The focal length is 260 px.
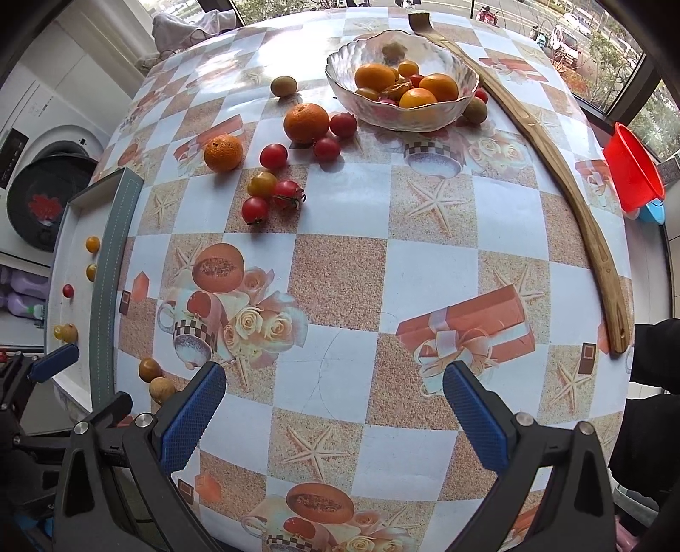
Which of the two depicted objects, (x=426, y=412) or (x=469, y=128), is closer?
(x=426, y=412)

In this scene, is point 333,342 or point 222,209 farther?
point 222,209

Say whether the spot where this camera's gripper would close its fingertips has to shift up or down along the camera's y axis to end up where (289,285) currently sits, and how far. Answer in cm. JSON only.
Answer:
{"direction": "up", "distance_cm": 3.9}

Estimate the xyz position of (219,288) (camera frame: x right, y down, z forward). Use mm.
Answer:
(-90, -2, 195)

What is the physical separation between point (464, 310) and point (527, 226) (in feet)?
0.296

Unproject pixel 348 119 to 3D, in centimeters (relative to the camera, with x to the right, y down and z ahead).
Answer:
(1.2, -13.9, 18.0)

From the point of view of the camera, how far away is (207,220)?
0.209m

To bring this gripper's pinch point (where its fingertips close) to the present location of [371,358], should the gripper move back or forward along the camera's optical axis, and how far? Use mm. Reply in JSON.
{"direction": "forward", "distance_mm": 36}

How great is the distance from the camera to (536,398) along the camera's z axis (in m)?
0.137

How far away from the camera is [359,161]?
0.191 m

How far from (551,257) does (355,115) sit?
19.7 cm

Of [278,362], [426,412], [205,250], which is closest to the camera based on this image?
[426,412]

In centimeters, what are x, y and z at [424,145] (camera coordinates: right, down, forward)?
(7.6, -12.0, 18.4)

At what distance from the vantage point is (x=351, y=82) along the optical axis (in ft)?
0.630

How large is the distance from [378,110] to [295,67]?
18.1cm

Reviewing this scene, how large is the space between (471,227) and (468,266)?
0.100ft

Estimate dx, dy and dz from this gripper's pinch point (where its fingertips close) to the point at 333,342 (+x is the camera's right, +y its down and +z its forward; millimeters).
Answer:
(-1, -1, 43)

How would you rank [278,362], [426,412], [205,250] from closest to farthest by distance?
[426,412]
[278,362]
[205,250]

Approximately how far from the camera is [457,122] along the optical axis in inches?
7.18

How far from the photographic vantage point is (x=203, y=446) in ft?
0.576

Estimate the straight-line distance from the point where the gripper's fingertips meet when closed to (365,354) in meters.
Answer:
0.043

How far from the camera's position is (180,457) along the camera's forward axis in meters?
0.063

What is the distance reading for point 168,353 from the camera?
196 mm

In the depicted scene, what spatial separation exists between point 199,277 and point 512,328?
0.246 metres

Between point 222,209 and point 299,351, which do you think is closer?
point 299,351

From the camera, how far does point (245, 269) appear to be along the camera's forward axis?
193 mm

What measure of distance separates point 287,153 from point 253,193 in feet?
0.149
